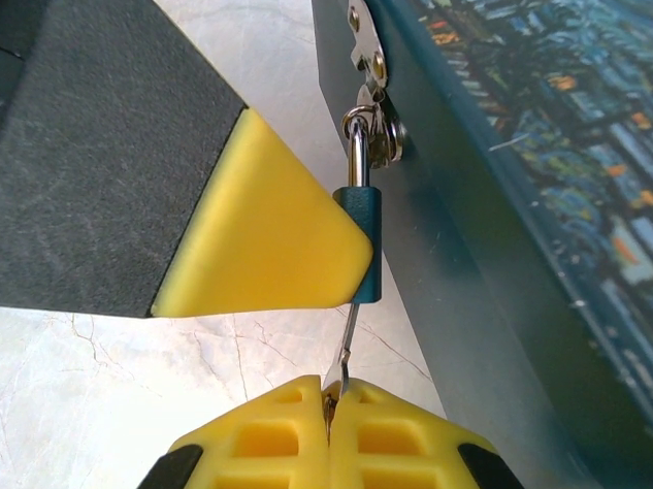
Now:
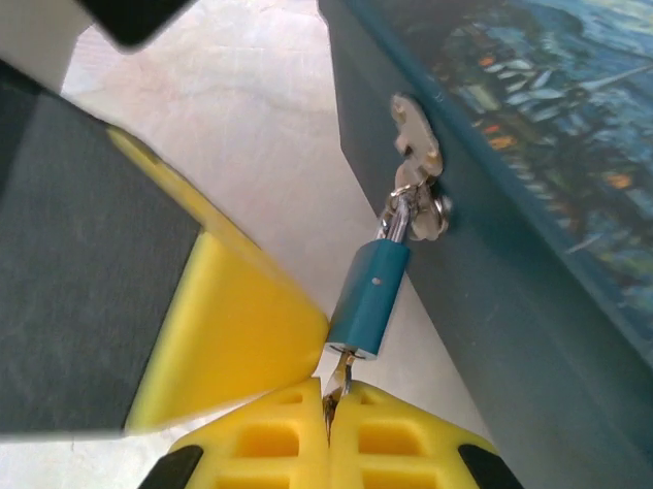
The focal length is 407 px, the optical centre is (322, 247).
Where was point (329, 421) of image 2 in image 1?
on the gripper
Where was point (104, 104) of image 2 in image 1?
hidden
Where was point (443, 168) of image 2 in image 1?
moved
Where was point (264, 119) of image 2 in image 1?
[283, 35]
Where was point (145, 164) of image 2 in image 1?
moved
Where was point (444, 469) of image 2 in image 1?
on the gripper
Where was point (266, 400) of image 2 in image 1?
moved
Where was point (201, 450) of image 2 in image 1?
on the gripper
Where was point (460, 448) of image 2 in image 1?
on the gripper
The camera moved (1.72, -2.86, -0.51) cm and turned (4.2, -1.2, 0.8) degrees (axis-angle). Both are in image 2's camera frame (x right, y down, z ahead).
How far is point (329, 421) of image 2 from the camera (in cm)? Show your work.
Match in image 1: it moves with the camera, so can't triangulate
Estimated depth ≈ 7.2 cm
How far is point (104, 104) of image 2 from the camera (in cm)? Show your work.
Match in image 1: hidden, so can't triangulate
Estimated depth ≈ 36.4 cm
